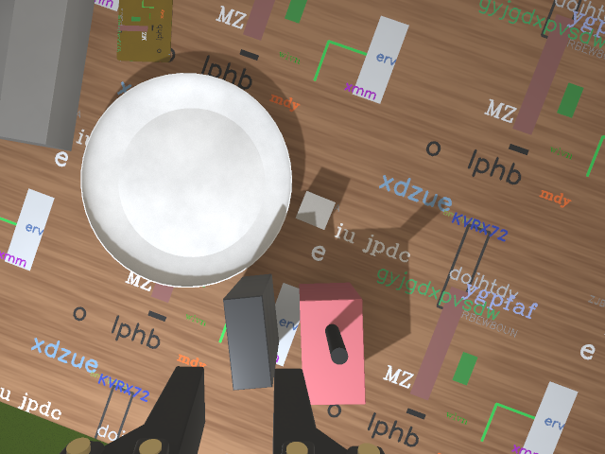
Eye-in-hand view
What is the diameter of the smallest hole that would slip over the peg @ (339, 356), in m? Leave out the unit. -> 0.01
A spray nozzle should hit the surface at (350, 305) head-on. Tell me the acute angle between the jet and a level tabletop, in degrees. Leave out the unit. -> 90
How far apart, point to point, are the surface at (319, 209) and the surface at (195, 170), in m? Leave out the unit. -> 0.13
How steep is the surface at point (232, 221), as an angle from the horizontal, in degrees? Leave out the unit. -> 0
